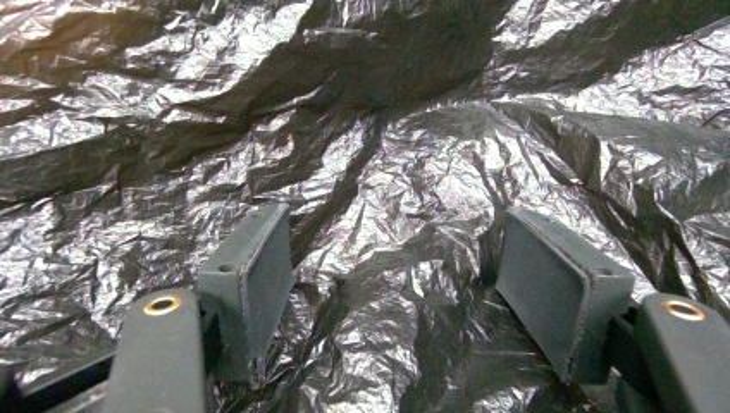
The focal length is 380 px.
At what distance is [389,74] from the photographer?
0.502ft

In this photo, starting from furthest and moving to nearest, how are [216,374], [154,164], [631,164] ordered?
[154,164] → [631,164] → [216,374]

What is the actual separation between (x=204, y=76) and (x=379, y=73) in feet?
0.224

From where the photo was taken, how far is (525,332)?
4.64 inches

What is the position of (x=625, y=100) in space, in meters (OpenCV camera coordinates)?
(0.107, -0.043, 0.152)

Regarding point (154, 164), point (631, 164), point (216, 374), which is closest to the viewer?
point (216, 374)

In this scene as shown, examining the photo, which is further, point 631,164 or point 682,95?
point 682,95

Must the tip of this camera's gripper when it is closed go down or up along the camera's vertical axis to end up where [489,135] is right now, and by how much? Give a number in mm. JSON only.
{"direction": "up", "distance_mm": 35}

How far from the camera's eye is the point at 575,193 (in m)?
0.130

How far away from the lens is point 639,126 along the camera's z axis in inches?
5.24

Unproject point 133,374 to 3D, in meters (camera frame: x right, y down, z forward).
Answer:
(-0.032, 0.023, 0.051)

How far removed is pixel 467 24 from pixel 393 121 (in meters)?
0.052

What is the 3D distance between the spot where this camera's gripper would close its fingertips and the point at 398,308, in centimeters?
3.9

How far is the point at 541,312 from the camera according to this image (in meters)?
0.090

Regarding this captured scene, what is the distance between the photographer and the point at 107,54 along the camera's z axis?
0.440 feet

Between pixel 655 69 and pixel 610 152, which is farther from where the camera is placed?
pixel 655 69

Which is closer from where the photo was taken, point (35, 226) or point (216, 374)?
point (216, 374)

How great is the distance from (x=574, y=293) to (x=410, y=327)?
0.223ft

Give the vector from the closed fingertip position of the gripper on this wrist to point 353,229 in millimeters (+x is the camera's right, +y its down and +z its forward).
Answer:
(-13, 3, 33)

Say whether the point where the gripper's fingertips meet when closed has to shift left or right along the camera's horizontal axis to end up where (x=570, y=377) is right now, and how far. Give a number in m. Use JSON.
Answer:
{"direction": "right", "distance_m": 0.036}

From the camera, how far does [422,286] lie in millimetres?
137

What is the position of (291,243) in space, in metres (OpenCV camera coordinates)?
(-0.028, 0.015, 0.146)

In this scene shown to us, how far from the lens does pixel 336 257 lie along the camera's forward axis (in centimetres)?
14.4

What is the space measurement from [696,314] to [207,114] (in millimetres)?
152

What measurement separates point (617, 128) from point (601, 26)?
0.052 meters

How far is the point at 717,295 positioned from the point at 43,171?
214 mm

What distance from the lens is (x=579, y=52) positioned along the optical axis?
15.9 cm
